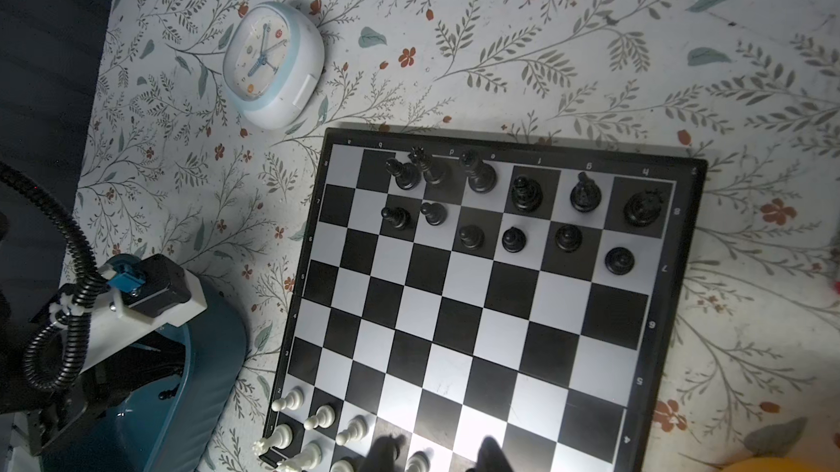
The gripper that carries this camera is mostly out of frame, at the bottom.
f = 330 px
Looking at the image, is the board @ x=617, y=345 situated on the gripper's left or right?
right
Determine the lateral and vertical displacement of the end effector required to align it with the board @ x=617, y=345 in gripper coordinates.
111 millimeters right, 43 millimeters down
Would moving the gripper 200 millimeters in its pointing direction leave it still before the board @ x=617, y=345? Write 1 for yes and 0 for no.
0
